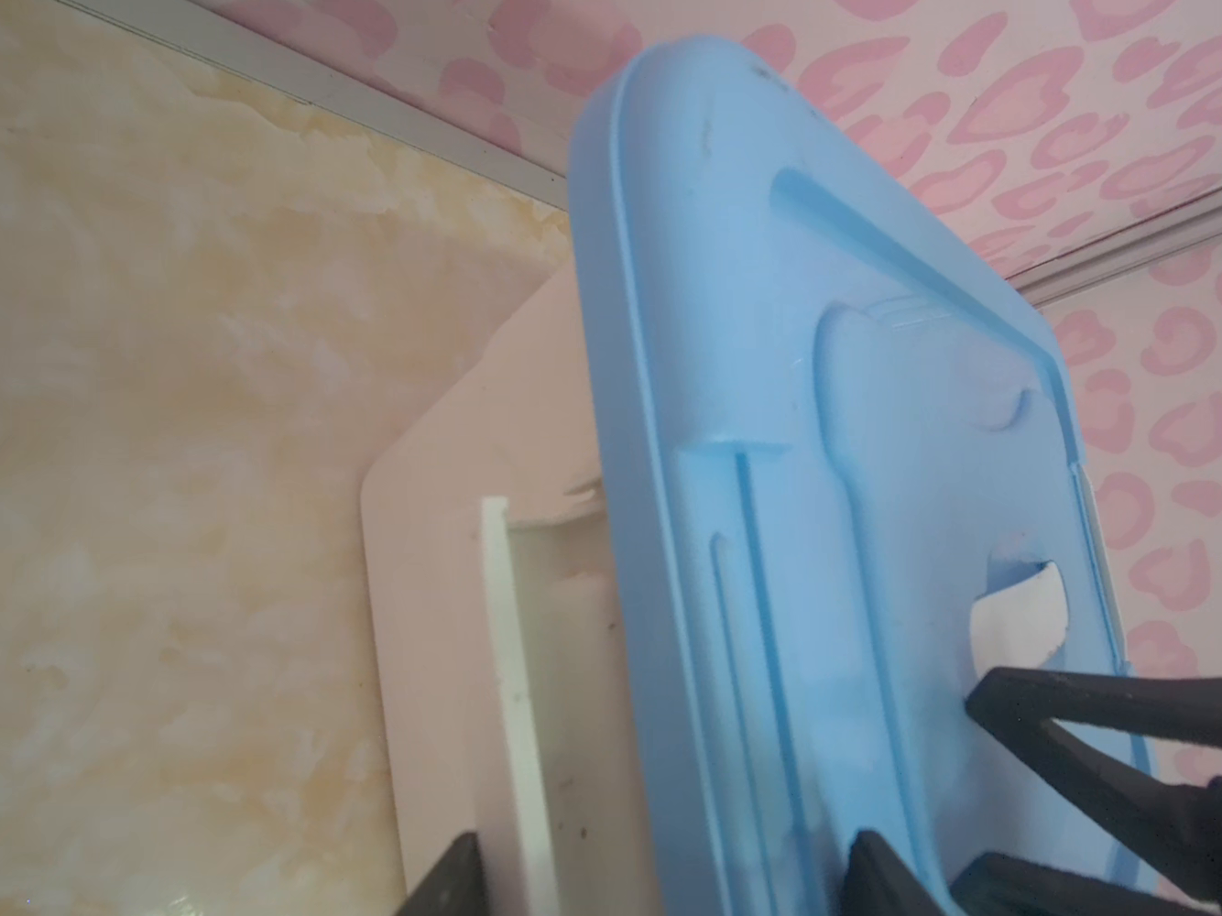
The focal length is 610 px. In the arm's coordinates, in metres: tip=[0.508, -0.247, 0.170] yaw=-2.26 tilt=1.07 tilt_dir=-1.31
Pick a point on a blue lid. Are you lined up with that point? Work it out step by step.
Blue lid: pixel (842, 445)
Spot straight below the gripper: (656, 870)
Error right in the picture ≈ 0.027 m
Error up in the picture ≈ 0.068 m
Picture right, in the arm's axes = (cos(yaw), sin(yaw)) = (cos(-2.26), sin(-2.26)) = (-0.636, -0.772)
Picture up, in the arm's axes = (-sin(yaw), cos(yaw)) = (0.772, -0.636)
Move = error right × picture right + error up × picture up = 0.027 × (-0.636, -0.772) + 0.068 × (0.772, -0.636) = (0.035, -0.064) m
Target = tip + move = (0.508, -0.247) + (0.035, -0.064) = (0.543, -0.311) m
Length of the move = √(0.035² + (-0.064)²) = 0.073 m
Lined up (within 0.02 m)? 0.073 ≥ 0.02, so no
